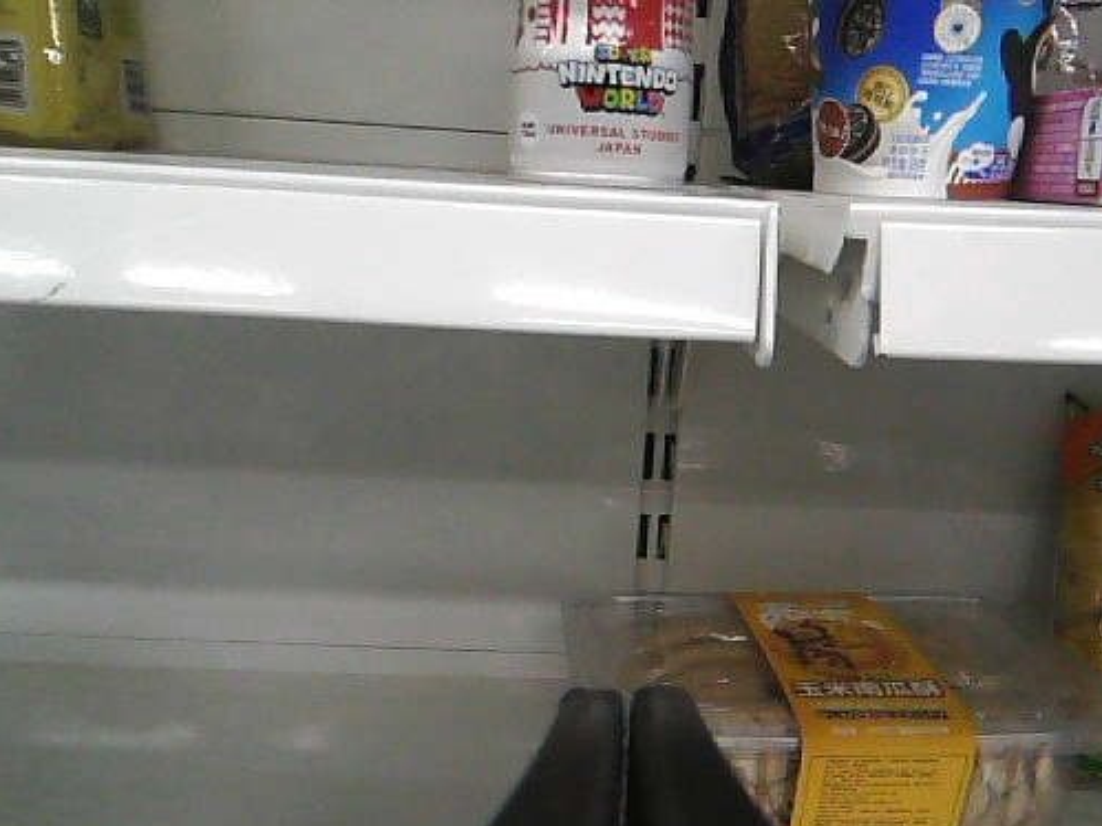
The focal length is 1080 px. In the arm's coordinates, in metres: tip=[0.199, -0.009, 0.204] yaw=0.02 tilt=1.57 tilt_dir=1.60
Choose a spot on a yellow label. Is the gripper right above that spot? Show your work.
Yellow label: pixel (886, 729)
Spot straight below the gripper: below the image
Error right in the image ≈ 0.115 m
Error up in the image ≈ 0.274 m
Image right, in the arm's axes = (cos(yaw), sin(yaw)) = (cos(0.02), sin(0.02)) = (1.000, 0.020)
Image up, in the arm's axes = (-sin(yaw), cos(yaw)) = (-0.020, 1.000)
Move = error right × image right + error up × image up = 0.115 × (1.000, 0.020) + 0.274 × (-0.020, 1.000) = (0.110, 0.276) m
Goal = tip + move = (0.199, -0.009) + (0.110, 0.276) = (0.309, 0.267) m
Distance to move = √(0.110² + 0.276²) = 0.297 m
Lined up (within 0.02 m)? 0.297 ≥ 0.02, so no
